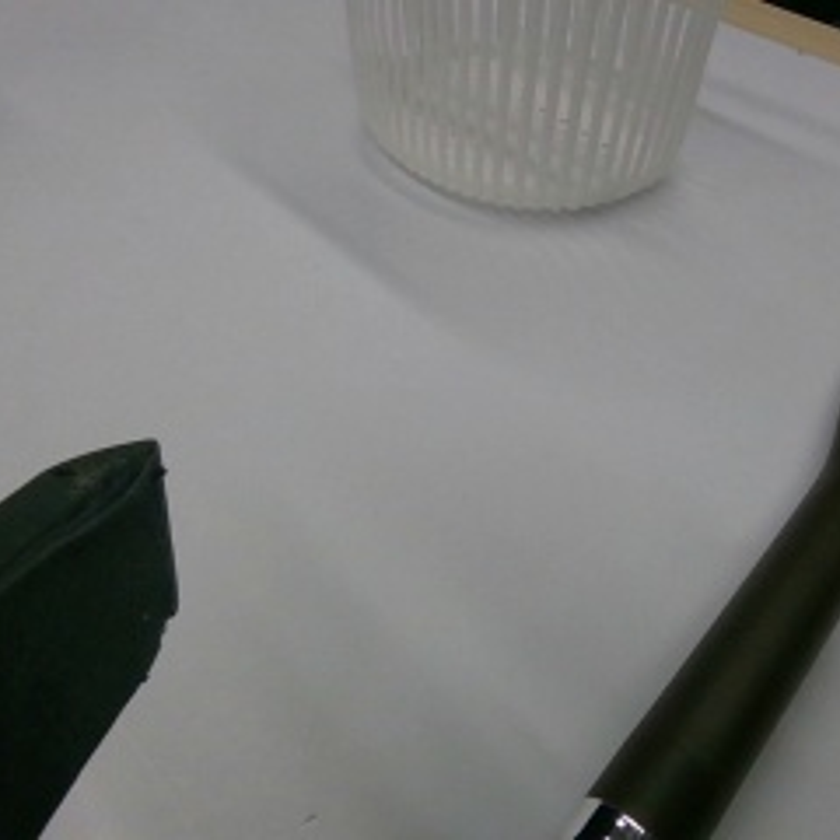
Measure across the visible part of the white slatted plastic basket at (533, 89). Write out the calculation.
True size ≈ 11.6 cm
Edges: (358, 106), (691, 106)
Apparent size = 691 − 358 = 333 px
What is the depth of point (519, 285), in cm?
23.4
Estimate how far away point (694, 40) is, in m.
0.23
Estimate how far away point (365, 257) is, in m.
0.24
